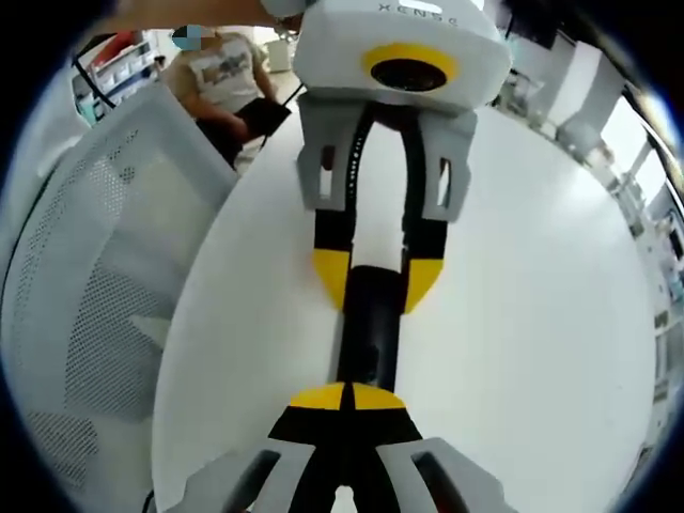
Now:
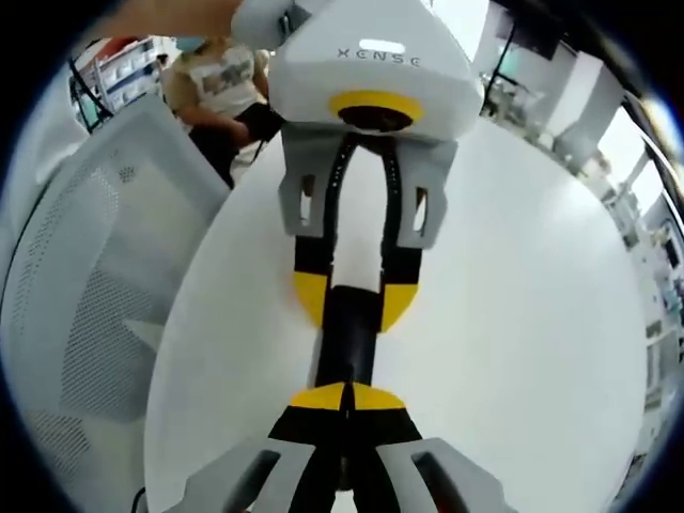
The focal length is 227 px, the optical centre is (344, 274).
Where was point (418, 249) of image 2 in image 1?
[443, 222]
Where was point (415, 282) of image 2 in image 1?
[440, 257]
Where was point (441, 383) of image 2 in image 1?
[467, 367]
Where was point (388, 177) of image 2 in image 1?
[409, 151]
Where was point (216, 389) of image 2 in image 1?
[228, 382]
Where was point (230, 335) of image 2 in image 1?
[242, 323]
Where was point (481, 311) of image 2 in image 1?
[501, 293]
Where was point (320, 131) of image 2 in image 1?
[340, 102]
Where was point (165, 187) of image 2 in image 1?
[171, 175]
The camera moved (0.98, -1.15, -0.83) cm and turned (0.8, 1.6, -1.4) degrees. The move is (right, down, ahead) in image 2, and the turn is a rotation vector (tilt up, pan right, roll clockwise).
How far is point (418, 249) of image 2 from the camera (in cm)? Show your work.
Match in image 1: (443, 222)
Lens distortion: too large to triangulate
Depth by eye ≈ 12.1 cm
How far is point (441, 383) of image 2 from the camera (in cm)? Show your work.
Match in image 1: (467, 367)
Lens distortion: too large to triangulate
Depth by eye ≈ 14.9 cm
